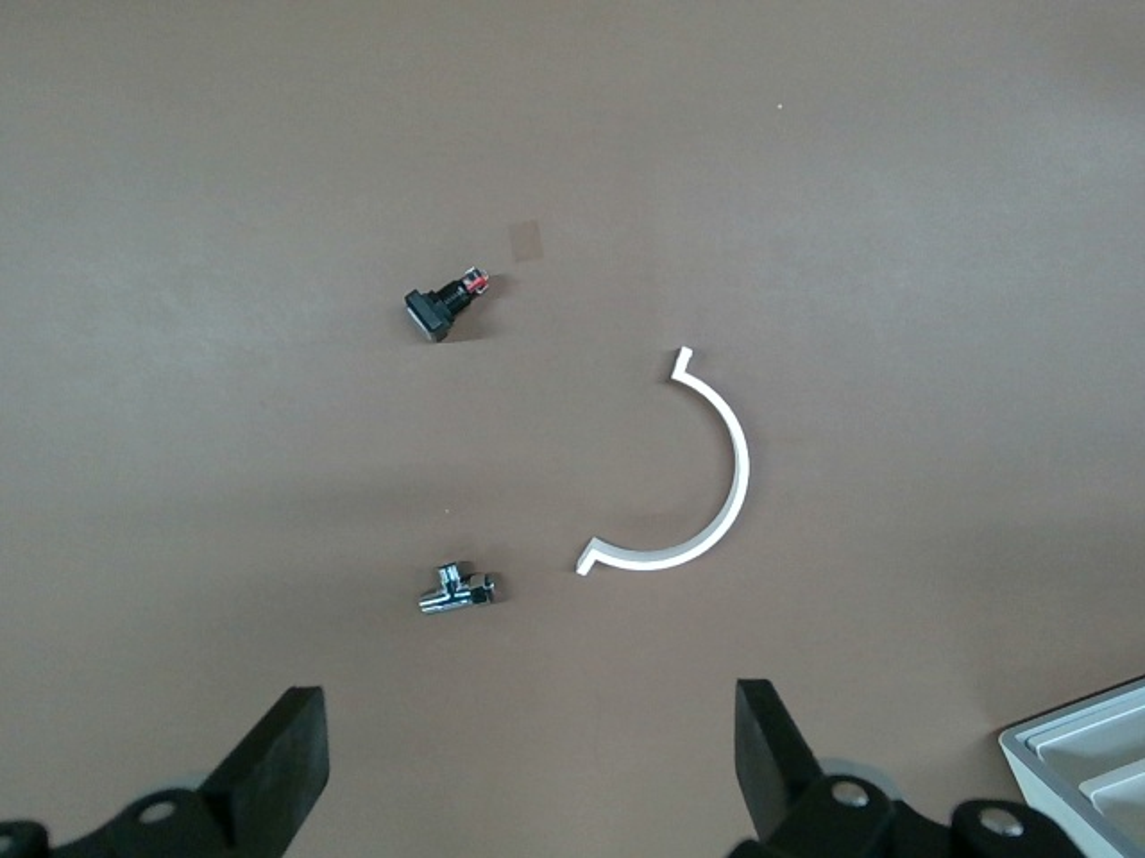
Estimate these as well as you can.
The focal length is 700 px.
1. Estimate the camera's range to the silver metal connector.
0.550 meters
